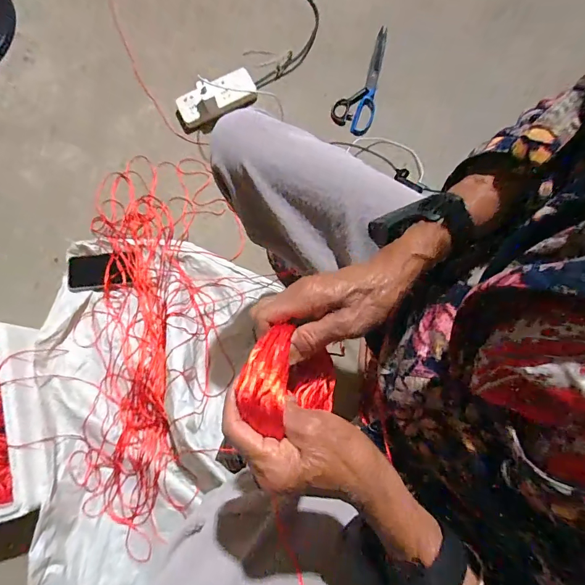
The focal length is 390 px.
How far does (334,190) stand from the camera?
43.4cm

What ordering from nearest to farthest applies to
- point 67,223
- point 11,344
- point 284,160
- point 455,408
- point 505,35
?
point 455,408, point 284,160, point 11,344, point 67,223, point 505,35

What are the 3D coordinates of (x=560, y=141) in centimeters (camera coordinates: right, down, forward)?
(20.2, -11.4, 29.3)

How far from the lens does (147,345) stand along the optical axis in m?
0.841

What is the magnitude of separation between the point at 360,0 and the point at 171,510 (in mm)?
1269

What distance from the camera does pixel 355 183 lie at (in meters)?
0.445

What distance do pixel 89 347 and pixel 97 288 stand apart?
0.131 metres

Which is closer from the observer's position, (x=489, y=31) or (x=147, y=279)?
(x=147, y=279)

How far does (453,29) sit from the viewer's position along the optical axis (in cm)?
101.0

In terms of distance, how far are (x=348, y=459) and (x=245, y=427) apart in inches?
2.86

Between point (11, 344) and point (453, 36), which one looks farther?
point (453, 36)

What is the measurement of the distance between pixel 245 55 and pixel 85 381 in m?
0.853

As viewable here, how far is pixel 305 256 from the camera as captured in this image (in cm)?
47.2

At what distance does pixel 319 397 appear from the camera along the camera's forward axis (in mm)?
334

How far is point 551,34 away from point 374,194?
99.3 centimetres

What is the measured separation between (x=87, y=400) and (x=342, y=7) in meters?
1.146

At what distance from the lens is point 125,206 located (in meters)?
0.919

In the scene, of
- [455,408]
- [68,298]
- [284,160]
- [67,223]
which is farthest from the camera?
[67,223]

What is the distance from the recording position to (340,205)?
0.434 metres

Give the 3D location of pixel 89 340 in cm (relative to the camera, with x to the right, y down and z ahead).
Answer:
(-44.8, 10.5, 85.5)

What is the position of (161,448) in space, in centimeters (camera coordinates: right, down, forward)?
(-26.2, 31.1, 77.5)

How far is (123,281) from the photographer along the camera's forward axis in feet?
2.849

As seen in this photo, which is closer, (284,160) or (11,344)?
(284,160)
